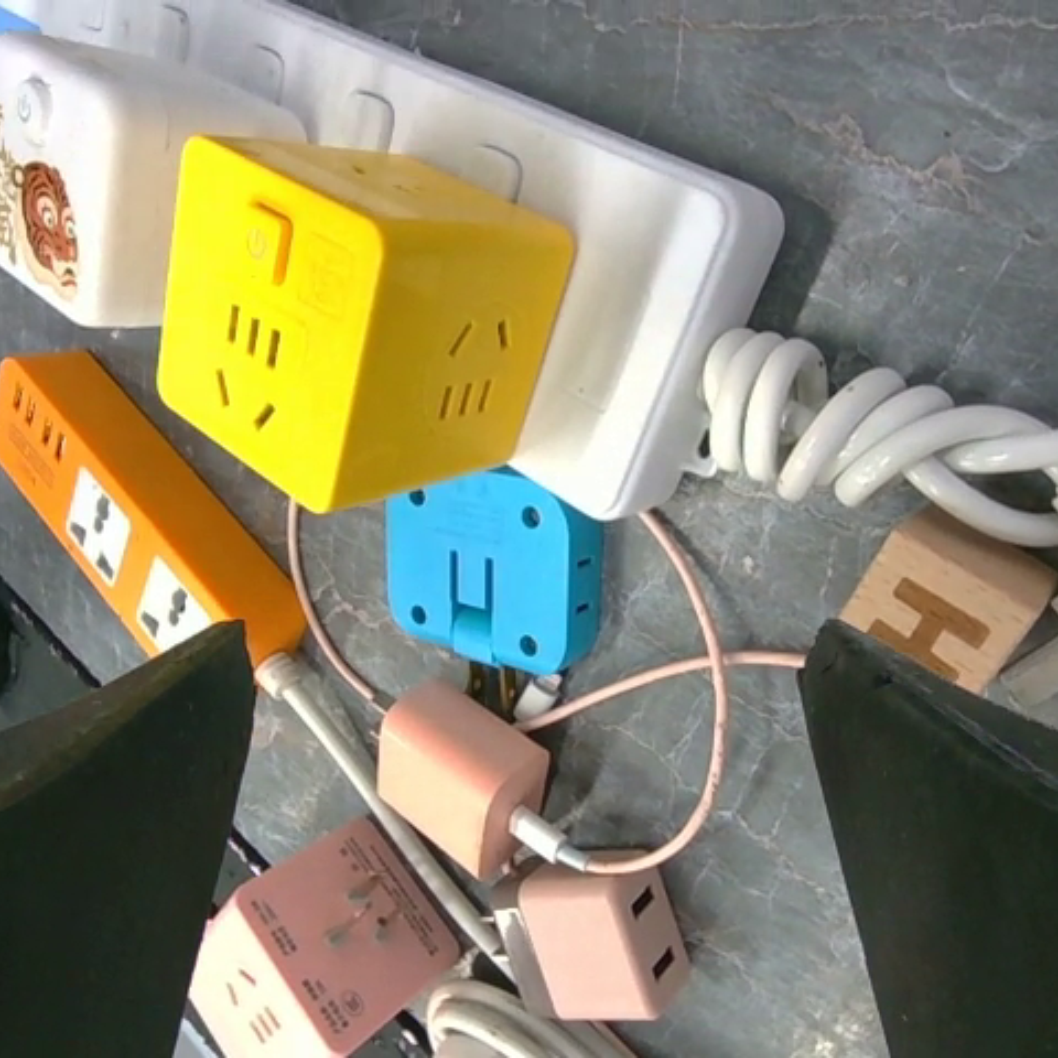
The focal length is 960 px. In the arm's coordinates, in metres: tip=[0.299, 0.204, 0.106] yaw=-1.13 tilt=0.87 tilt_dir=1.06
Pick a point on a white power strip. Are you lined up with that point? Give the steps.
White power strip: at (675, 225)
Where the gripper would land, going straight down: (765, 529)
Offset right in the image ≈ -0.010 m
Offset up in the image ≈ 0.068 m
Image right, in the arm's axes = (cos(yaw), sin(yaw)) = (cos(-1.13), sin(-1.13)) = (0.427, -0.904)
Image up, in the arm's axes = (-sin(yaw), cos(yaw)) = (0.904, 0.427)
Move = offset right × image right + offset up × image up = -0.010 × (0.427, -0.904) + 0.068 × (0.904, 0.427) = (0.057, 0.038) m
Target = tip + move = (0.299, 0.204) + (0.057, 0.038) = (0.356, 0.242) m
Length of the move = √(0.057² + 0.038²) = 0.069 m
Lined up (within 0.02 m)? 0.069 ≥ 0.02, so no
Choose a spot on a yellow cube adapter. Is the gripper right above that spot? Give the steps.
Yellow cube adapter: at (364, 281)
Where the gripper would land, going straight down: (765, 529)
Offset right in the image ≈ -0.042 m
Offset up in the image ≈ 0.055 m
Image right, in the arm's axes = (cos(yaw), sin(yaw)) = (cos(-1.13), sin(-1.13)) = (0.427, -0.904)
Image up, in the arm's axes = (-sin(yaw), cos(yaw)) = (0.904, 0.427)
Move = offset right × image right + offset up × image up = -0.042 × (0.427, -0.904) + 0.055 × (0.904, 0.427) = (0.032, 0.061) m
Target = tip + move = (0.299, 0.204) + (0.032, 0.061) = (0.331, 0.265) m
Length of the move = √(0.032² + 0.061²) = 0.069 m
Lined up (within 0.02 m)? 0.069 ≥ 0.02, so no
